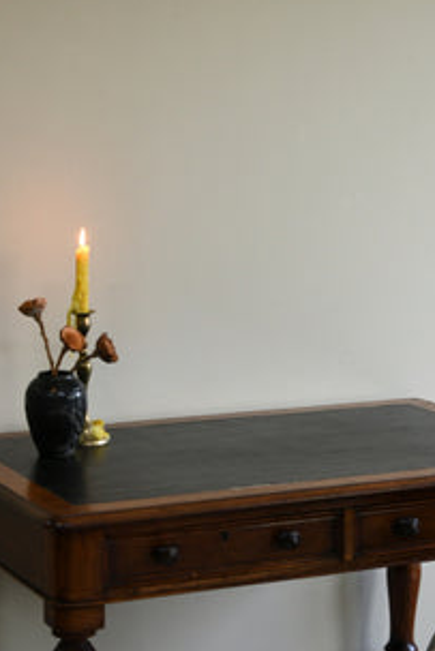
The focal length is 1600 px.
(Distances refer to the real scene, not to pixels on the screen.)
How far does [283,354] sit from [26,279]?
0.60 meters

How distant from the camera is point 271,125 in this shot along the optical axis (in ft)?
11.2

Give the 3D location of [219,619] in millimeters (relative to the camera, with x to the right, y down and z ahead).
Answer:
(4, 641, 3455)

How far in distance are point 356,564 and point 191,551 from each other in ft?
1.07

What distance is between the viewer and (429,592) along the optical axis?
3.67 metres

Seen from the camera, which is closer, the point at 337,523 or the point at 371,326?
the point at 337,523

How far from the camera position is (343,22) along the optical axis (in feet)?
11.4

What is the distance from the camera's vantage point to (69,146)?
3.24 m

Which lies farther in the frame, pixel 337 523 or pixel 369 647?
pixel 369 647

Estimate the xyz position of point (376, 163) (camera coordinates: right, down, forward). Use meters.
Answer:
(0.35, -0.35, 3.52)

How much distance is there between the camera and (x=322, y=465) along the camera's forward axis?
9.61 ft

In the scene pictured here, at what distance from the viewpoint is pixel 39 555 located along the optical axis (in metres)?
2.65

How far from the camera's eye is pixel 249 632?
349 centimetres

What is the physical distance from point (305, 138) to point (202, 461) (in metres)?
0.85

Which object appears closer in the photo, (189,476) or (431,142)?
(189,476)

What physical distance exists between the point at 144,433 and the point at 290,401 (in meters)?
0.41

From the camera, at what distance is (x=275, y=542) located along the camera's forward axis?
2.78m

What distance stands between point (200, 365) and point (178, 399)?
9 centimetres

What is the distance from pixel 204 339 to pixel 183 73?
0.55 metres

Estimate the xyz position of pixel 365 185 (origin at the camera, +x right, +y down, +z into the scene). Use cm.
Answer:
(32, -31, 352)

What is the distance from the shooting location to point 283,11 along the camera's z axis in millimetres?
3403
